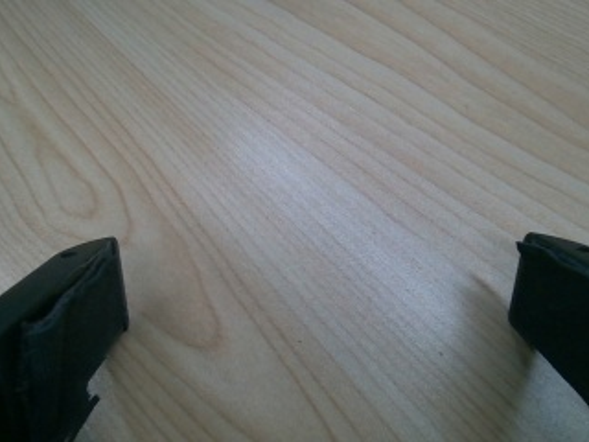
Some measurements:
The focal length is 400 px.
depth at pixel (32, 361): 54 mm
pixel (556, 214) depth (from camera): 112 mm
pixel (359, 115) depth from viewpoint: 125 mm
